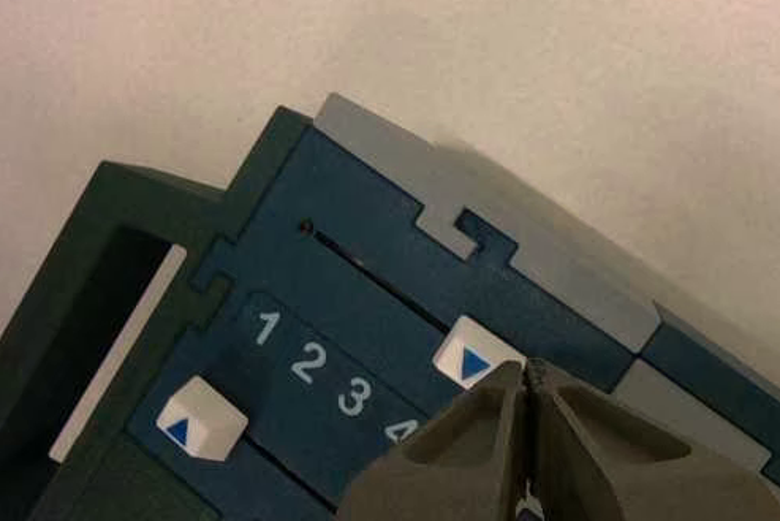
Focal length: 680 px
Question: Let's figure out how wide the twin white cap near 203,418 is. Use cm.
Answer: I'd estimate 2.1 centimeters.

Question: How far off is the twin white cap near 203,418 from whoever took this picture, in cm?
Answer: Roughly 16.5 centimeters from the viewpoint.

